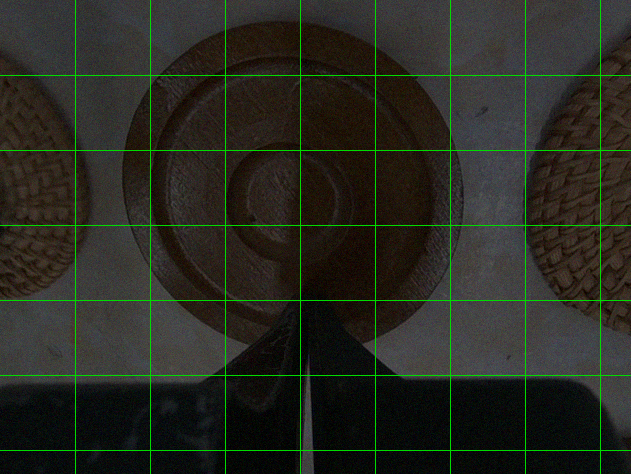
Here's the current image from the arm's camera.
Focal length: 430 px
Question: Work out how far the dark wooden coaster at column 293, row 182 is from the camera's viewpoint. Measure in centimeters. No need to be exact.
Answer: about 14 centimetres

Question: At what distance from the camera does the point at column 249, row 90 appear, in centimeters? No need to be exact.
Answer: about 13 centimetres

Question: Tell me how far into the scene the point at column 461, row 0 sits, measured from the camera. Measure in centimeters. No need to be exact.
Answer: about 12 centimetres

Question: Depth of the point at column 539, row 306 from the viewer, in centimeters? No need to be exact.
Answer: about 15 centimetres

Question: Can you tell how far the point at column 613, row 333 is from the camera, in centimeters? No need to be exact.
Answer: about 15 centimetres

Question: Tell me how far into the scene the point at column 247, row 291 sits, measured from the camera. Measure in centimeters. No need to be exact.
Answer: about 15 centimetres

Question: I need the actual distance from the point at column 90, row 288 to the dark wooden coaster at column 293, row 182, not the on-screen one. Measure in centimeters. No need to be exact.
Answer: about 10 centimetres

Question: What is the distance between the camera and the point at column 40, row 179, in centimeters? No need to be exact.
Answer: about 15 centimetres

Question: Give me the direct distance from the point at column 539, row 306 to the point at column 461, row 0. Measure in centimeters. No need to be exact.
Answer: about 10 centimetres

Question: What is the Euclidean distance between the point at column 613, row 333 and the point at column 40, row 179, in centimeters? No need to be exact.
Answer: about 21 centimetres

